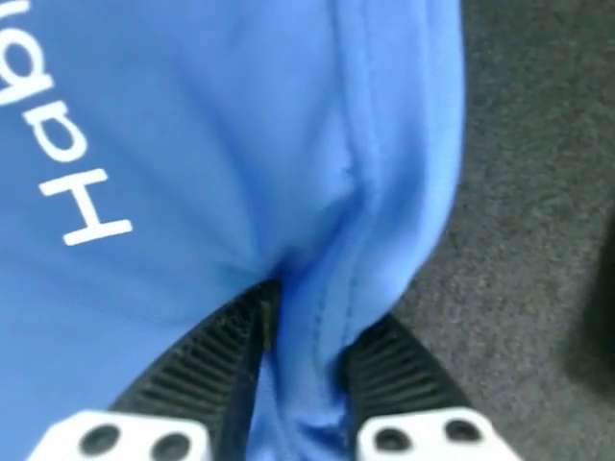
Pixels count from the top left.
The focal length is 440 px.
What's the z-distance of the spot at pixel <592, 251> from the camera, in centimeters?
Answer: 11.6
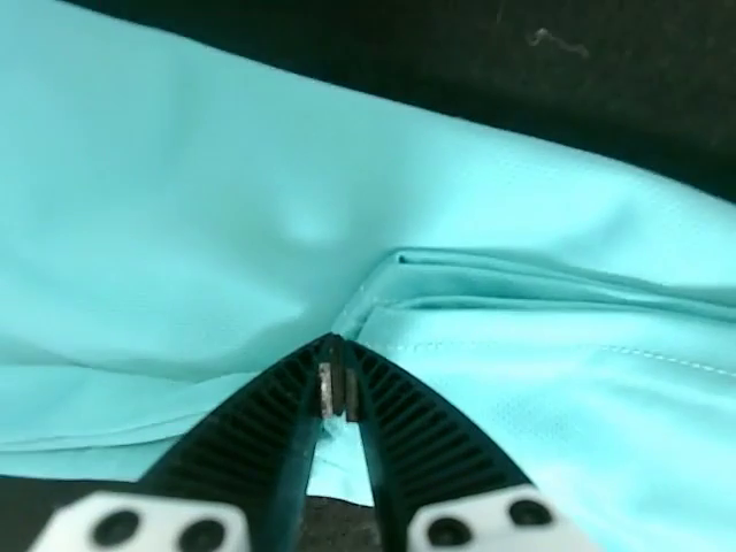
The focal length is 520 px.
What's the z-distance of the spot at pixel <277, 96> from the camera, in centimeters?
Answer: 13.3
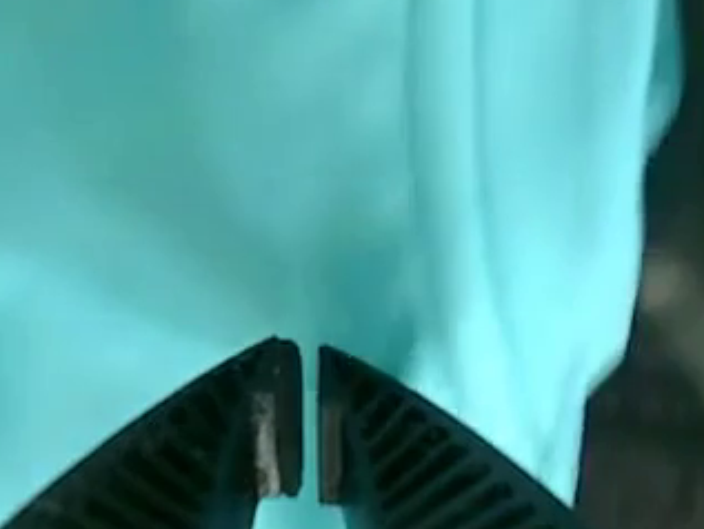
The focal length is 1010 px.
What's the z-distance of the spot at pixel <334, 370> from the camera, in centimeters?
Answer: 12.3
